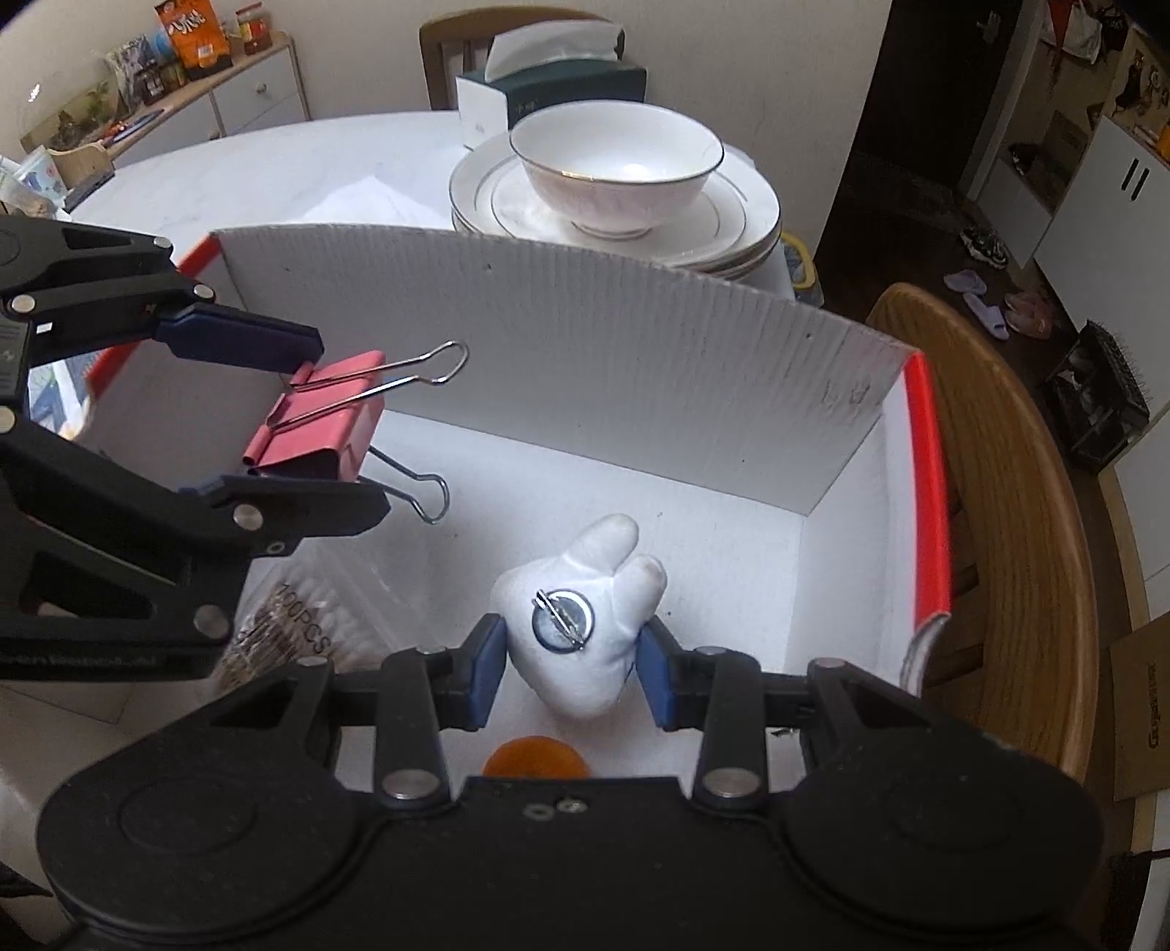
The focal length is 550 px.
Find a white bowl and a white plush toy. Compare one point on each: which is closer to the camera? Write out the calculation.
White bowl: at (619, 165), depth ≈ 27.9 cm
White plush toy: at (578, 630), depth ≈ 13.5 cm
Comparison: 13.5 < 27.9
Closer to the camera: white plush toy
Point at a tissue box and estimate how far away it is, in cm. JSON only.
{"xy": [549, 81], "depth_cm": 33.5}
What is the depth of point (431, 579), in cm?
21.7
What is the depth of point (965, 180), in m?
1.87
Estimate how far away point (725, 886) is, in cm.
4.2
